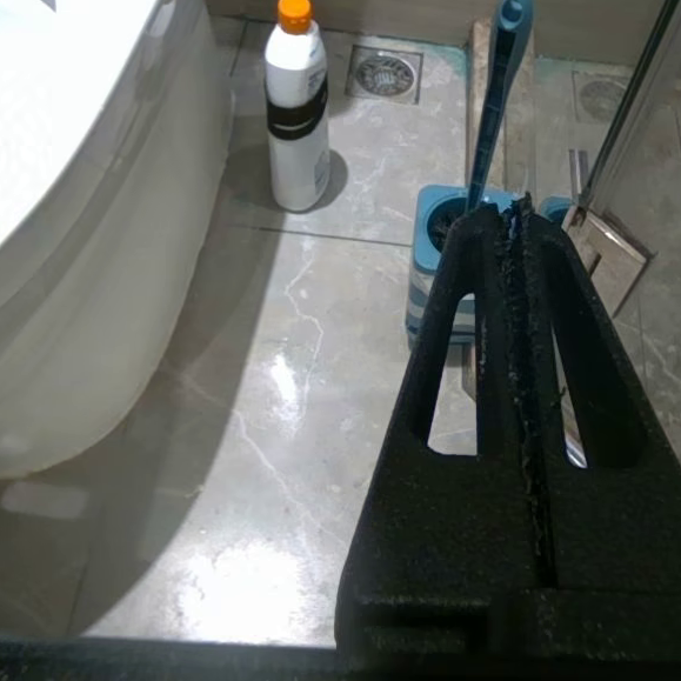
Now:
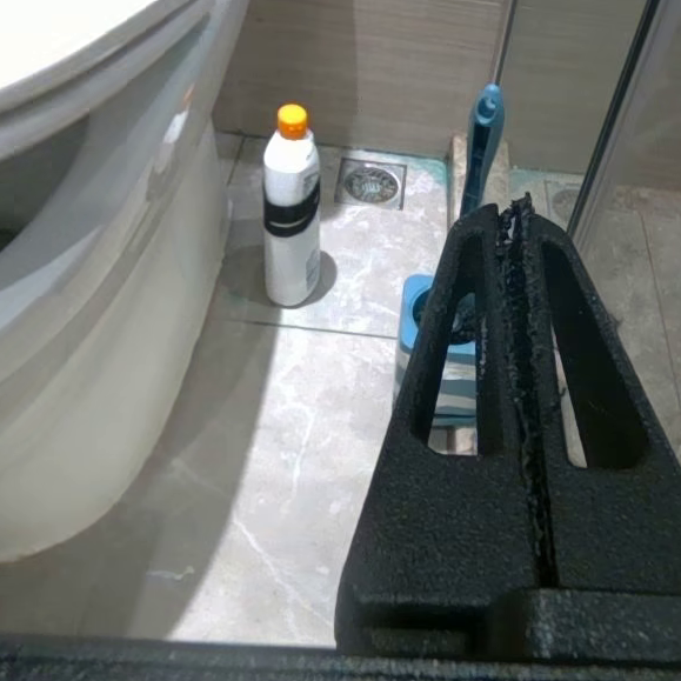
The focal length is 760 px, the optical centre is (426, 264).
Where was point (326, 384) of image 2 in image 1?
[337, 295]
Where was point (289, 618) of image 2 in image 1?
[302, 536]
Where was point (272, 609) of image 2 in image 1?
[284, 527]
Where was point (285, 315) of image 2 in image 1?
[293, 221]
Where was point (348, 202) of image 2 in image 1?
[360, 96]
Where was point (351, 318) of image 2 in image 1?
[363, 223]
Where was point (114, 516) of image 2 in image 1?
[123, 432]
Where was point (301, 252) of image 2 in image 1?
[309, 155]
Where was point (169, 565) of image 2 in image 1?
[180, 480]
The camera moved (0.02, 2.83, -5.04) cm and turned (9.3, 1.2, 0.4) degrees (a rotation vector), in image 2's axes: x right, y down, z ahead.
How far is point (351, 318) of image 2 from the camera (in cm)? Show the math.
Same point in image 1: (363, 223)
Lens distortion: small
Corrected for the turn = (363, 223) rotated by (-9.3, -1.2, -0.4) degrees = (347, 347)
Shift in y = 347 − 318 = 29 px
Pixels from centre = 347 − 264 = 83 px
Depth = (focal length × move down − pixels from centre × move ahead) / shift = (760 × 2.83 − 83 × (-5.04)) / 29 = (2150.8 − (-418.32)) / 29 = 2569.12 / 29 = 88.6 cm
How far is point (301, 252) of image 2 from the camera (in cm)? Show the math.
Same point in image 1: (309, 155)
Lens distortion: small
Corrected for the turn = (309, 155) rotated by (-9.3, -1.2, -0.4) degrees = (294, 280)
Shift in y = 280 − 252 = 28 px
Pixels from centre = 280 − 264 = 16 px
Depth = (focal length × move down − pixels from centre × move ahead) / shift = (760 × 2.83 − 16 × (-5.04)) / 28 = (2150.8 − (-80.64)) / 28 = 2231.44 / 28 = 79.7 cm
